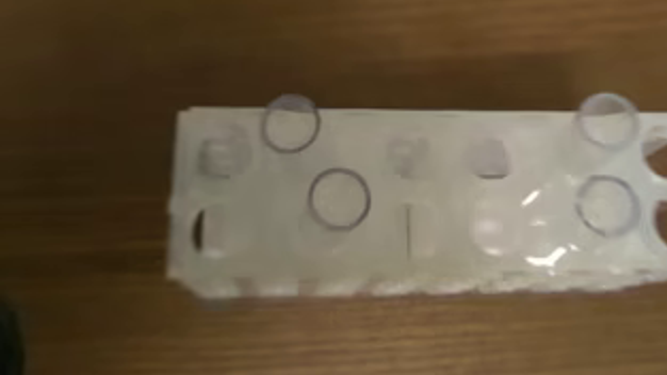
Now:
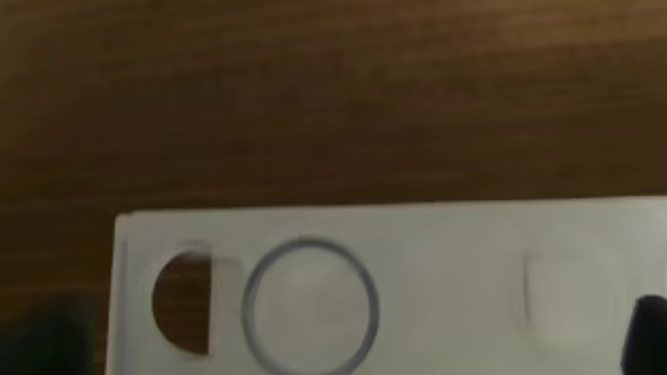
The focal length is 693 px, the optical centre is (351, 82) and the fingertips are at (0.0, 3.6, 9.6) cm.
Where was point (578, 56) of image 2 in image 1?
[451, 65]
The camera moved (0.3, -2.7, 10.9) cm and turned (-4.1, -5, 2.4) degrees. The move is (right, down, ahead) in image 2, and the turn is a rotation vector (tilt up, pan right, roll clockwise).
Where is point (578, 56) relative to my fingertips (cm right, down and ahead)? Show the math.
Same point in image 1: (451, 65)
Lens distortion: small
Without the rotation = (451, 65) rotated by (4.1, 5, -2.4) degrees = (512, 9)
Disparity in x = 512 - 578 = -66 px
Pixels from centre = 512 - 351 = 161 px
Depth = (focal length * move right - pixels from centre * move ahead) / disparity = (693 * 0.3 - 161 * 10.9) / (-66) = (207.9 - 1754.9) / (-66) = -1547 / (-66) = 23.4 cm
Right of the camera = (x - centre x) * depth / focal length = (578 - 351) * 23.4 / 693 = 7.7 cm
Down from the camera = (y - centre y) * depth / focal length = (56 - 82) * 23.4 / 693 = -0.9 cm
From the fingertips = (right, down, depth) - fingertips = (7.7, -0.9, 23.4) - (0.0, 3.6, 9.6) = (7.7, -4.5, 13.8) cm
Would closing now pinch that exact spot? no
